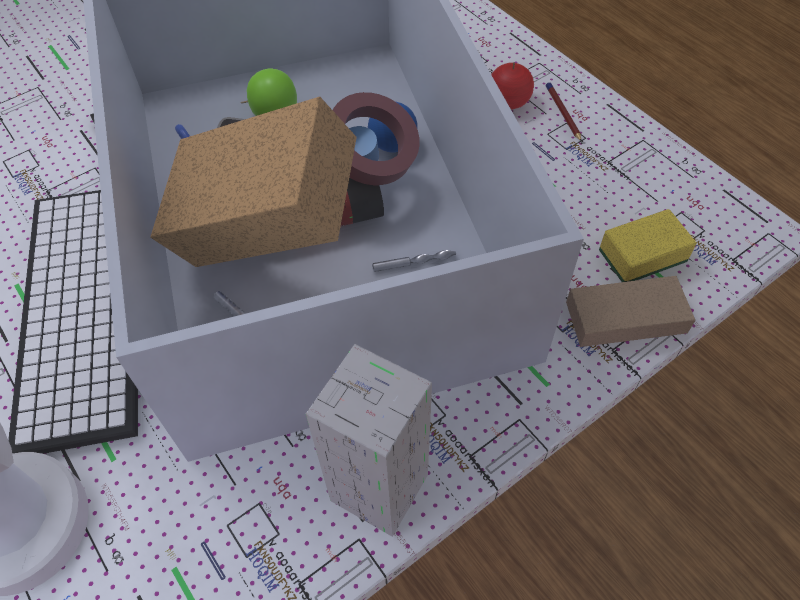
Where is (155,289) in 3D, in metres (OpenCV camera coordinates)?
(-0.257, -0.011, 0.764)

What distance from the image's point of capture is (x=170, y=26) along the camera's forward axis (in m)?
1.000

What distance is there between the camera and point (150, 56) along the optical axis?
1027 millimetres

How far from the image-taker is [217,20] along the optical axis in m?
1.013

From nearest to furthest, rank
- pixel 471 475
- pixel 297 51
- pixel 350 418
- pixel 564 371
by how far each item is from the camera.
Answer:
pixel 350 418
pixel 471 475
pixel 564 371
pixel 297 51

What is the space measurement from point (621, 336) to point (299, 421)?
0.368 m

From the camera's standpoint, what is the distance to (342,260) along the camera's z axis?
2.936 ft

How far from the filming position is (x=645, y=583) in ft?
4.756

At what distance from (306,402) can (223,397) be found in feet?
0.294

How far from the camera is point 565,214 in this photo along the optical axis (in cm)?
64.8

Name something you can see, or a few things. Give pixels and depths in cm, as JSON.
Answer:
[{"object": "sponge", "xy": [647, 246], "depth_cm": 85.6}, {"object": "pen", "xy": [563, 111], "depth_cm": 103.0}]

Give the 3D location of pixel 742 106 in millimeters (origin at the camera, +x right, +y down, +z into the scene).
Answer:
(1043, -589, 2217)

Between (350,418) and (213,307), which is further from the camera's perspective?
(213,307)

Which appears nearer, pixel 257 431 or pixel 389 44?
pixel 257 431

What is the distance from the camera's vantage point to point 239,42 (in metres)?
1.050

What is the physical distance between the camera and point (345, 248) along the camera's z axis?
90.5cm

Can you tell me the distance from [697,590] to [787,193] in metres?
1.152

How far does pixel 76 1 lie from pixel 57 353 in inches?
27.45
